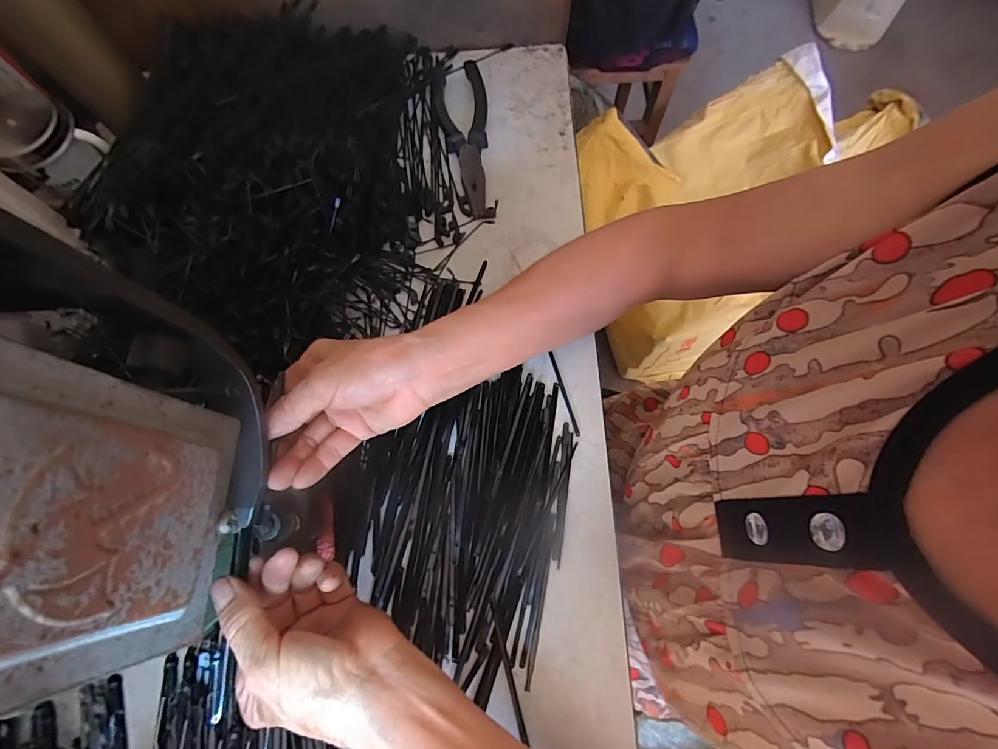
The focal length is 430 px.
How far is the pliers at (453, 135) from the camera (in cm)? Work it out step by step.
Edges: (464, 62), (489, 218)
True size parallel to the image plane ≈ 15.6 cm
Size in pixels = √((489 − 464)² + (218 − 62)²) = 158 px
Depth = focal length × true size ÷ size in pixels = 430 × 15.6 ÷ 158 = 42.5 cm
